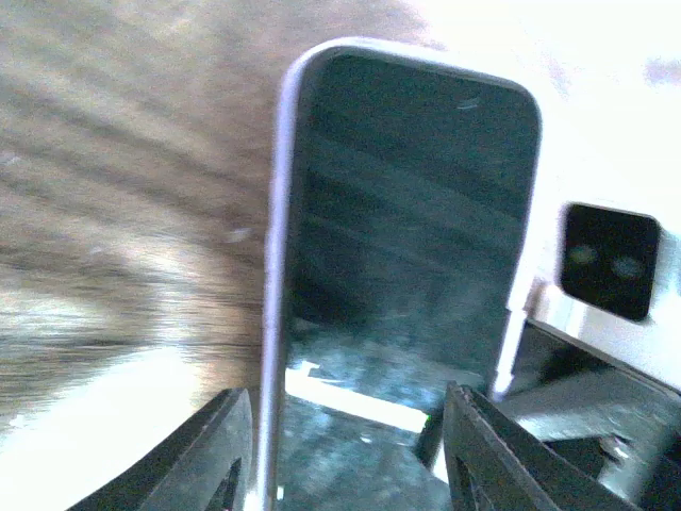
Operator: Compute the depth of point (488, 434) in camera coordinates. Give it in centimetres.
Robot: The camera is 6.7 centimetres from point (488, 434).
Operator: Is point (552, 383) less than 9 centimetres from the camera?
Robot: No.
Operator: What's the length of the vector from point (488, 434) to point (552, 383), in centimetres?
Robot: I'd say 9.5 centimetres.
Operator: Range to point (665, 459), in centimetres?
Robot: Roughly 14.2 centimetres from the viewpoint.
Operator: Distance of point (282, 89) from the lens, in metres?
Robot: It's roughly 0.113 metres from the lens.
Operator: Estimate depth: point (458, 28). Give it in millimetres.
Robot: About 162 millimetres.
